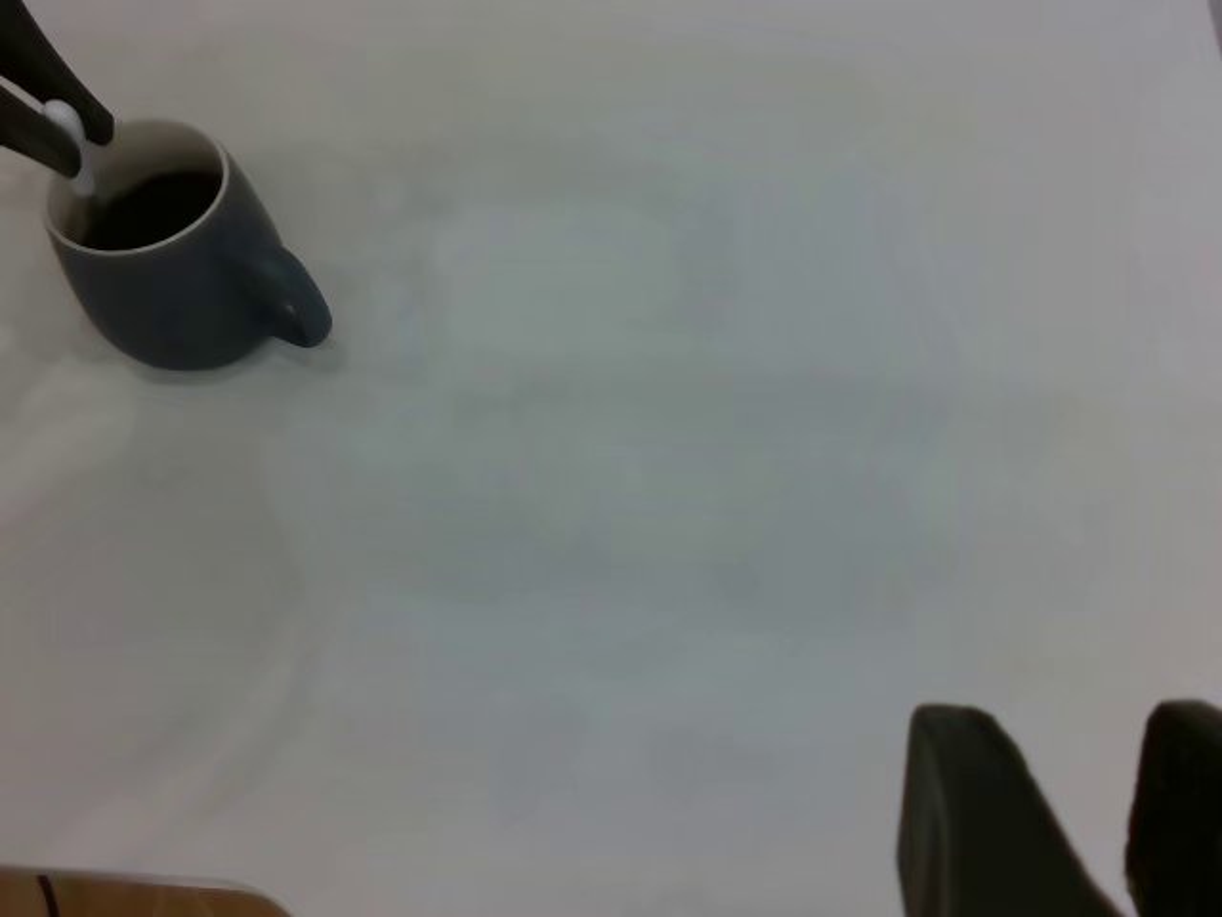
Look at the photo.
Does the cup span more than 20cm in width? Write 1 for yes and 0 for no.
0
In which horizontal direction must the black coffee be translated to be centred in the frame?
right
The camera is staying still. Which way should the cup move so it's centred from side to side in the photo?
right
